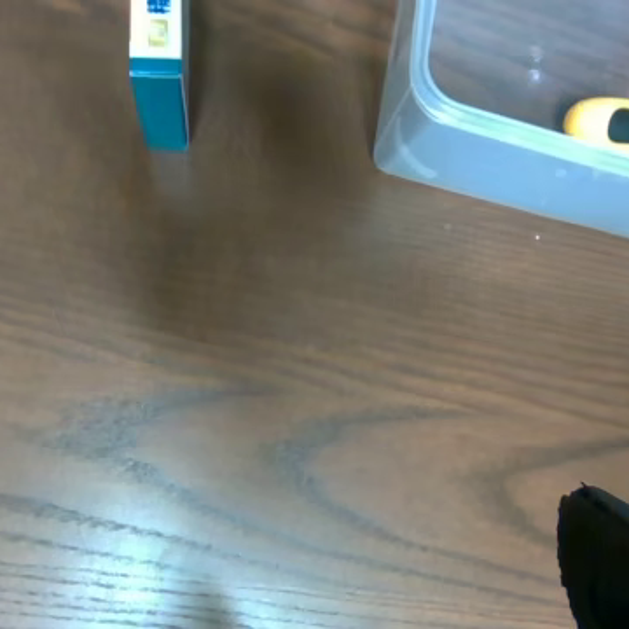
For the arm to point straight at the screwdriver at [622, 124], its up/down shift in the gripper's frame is 3.2 centimeters up.
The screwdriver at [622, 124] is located 29.8 centimeters from the end effector's fingertips.
